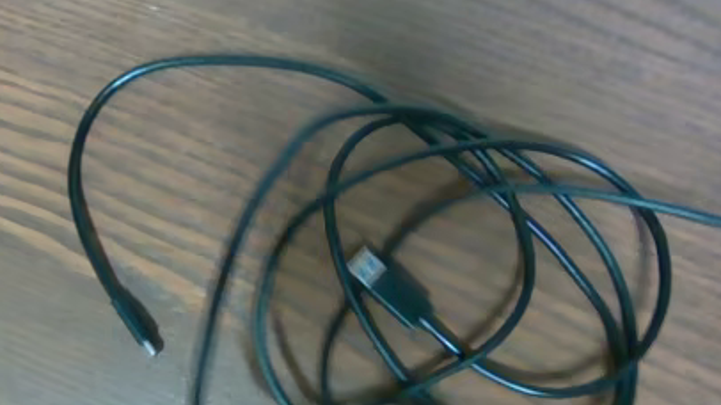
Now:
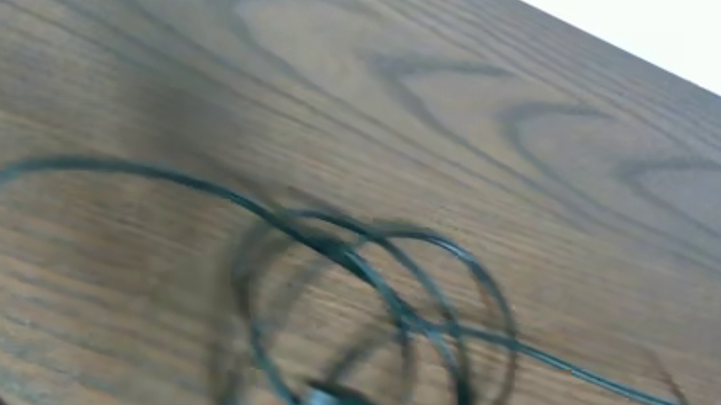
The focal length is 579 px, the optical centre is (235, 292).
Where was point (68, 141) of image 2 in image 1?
[409, 88]
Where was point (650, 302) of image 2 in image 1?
out of view
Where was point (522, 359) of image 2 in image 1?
out of view
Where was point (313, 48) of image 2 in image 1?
out of view
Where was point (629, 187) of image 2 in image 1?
out of view
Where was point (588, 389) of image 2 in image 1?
out of view
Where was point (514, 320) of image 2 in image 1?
out of view
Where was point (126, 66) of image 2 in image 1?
[474, 5]
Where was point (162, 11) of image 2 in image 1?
out of view
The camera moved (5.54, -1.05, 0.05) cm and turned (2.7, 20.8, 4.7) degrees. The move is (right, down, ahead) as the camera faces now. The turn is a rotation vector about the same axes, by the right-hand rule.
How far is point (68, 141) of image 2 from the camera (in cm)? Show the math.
In image 1: (409, 88)
Lens distortion: small
Without the rotation = (409, 88) rotated by (-2.7, -20.8, -4.7) degrees = (178, 121)
Disparity in x = 178 - 68 = 110 px
Pixels from centre = 178 - 235 = -57 px
Depth = (focal length × move right - pixels from centre × move ahead) / disparity = (579 × 5.54 - (-57) × 0.05) / 110 = (3207.66 - (-2.85)) / 110 = 3210.51 / 110 = 29.2 cm
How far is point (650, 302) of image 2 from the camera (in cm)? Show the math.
In image 1: out of view, so can't triangulate
Depth by eye ≈ 38.8 cm
